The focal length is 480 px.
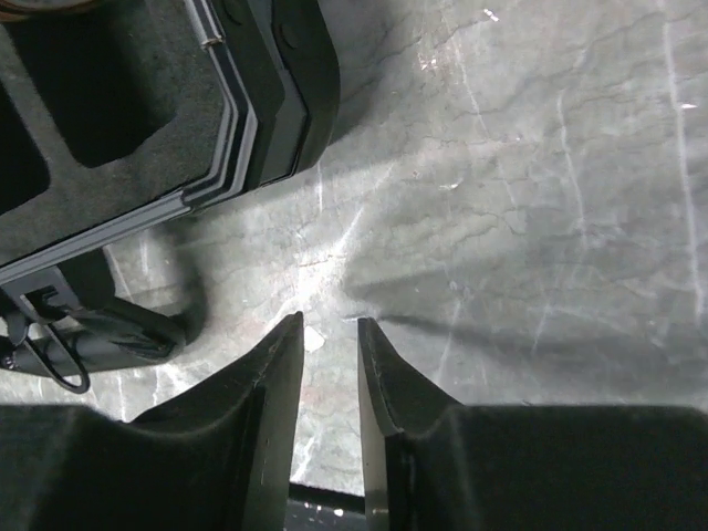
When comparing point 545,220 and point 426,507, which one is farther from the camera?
point 545,220

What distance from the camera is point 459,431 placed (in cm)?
3.2

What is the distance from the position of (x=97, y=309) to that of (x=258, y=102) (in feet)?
0.346

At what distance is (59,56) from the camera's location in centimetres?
11.7

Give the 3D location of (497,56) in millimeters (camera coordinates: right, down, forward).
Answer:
(35, -51, 116)

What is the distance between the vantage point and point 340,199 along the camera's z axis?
15.0 centimetres

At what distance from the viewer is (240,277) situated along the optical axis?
0.180 meters

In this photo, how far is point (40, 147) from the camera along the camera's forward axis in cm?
11.9

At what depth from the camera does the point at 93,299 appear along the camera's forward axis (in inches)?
6.11

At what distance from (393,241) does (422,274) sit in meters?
0.013

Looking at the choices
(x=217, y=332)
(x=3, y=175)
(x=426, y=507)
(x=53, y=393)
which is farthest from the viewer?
(x=53, y=393)

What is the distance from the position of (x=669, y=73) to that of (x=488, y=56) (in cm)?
3.9

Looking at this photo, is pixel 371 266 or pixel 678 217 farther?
pixel 371 266

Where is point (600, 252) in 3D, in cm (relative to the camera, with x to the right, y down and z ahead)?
(6.3, -0.3, 12.3)

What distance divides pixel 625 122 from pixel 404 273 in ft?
0.232

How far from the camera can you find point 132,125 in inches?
5.10

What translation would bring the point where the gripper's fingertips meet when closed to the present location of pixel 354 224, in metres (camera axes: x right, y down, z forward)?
(0.008, -0.031, 0.001)

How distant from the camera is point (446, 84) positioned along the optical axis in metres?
0.124

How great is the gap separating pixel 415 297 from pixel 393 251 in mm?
16

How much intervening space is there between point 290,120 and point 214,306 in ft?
0.365

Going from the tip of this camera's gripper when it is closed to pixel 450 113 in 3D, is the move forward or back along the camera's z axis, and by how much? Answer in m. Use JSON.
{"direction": "back", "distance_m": 0.024}

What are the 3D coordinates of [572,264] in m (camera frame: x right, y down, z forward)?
(0.058, 0.000, 0.127)

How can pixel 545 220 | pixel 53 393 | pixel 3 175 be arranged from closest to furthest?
pixel 545 220 < pixel 3 175 < pixel 53 393

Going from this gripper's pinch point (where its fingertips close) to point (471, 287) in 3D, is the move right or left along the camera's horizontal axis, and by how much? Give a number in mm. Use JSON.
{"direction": "right", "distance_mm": 42}

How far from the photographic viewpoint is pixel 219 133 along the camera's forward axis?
0.313 feet

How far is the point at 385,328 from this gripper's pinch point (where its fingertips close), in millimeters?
22

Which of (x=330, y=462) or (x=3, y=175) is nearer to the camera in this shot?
(x=3, y=175)
